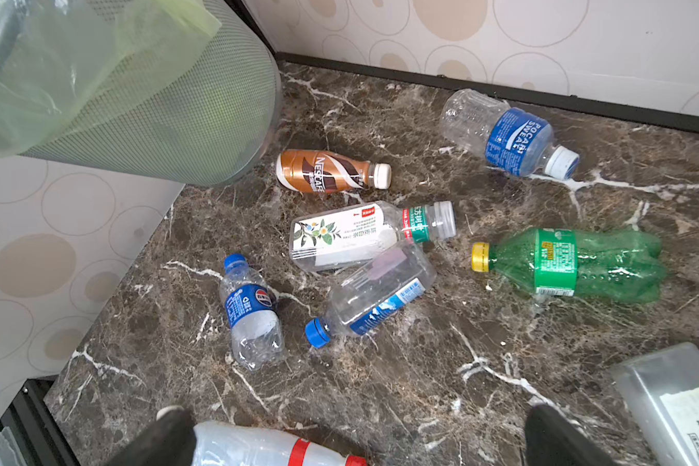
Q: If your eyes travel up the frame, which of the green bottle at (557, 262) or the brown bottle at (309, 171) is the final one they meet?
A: the brown bottle
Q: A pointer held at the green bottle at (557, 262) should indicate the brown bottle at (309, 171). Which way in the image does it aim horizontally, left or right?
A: left
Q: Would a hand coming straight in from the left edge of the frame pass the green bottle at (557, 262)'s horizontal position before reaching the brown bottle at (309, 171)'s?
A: no
